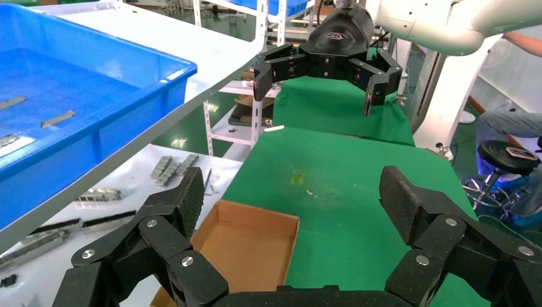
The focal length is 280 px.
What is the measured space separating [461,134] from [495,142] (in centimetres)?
112.7

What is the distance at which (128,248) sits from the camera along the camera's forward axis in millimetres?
103

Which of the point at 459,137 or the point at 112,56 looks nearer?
the point at 112,56

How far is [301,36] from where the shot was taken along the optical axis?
248.8 centimetres

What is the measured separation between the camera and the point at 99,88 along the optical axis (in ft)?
1.459

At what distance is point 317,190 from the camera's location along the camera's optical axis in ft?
2.333

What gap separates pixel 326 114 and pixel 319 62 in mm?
1140

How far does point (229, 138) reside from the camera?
1743mm

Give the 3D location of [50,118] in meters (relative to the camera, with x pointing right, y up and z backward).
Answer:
(-0.289, 0.051, -0.361)

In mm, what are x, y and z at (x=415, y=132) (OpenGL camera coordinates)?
(962, 166, -1847)

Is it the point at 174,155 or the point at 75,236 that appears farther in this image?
the point at 174,155

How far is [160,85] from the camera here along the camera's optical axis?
14.05 inches

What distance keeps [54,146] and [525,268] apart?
0.303 metres

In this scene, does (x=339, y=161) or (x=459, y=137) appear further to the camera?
(x=459, y=137)

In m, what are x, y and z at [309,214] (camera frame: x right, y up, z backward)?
(0.086, -0.133, -0.642)

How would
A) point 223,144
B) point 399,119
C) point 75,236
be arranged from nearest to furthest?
point 75,236, point 399,119, point 223,144

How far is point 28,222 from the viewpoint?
235mm

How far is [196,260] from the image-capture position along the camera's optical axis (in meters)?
0.088

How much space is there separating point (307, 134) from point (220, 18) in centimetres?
604.5

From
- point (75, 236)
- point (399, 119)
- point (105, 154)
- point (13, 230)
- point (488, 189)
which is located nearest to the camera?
point (13, 230)

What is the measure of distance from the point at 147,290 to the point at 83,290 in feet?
1.856

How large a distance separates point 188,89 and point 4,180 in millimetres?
331

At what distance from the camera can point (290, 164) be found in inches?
31.50
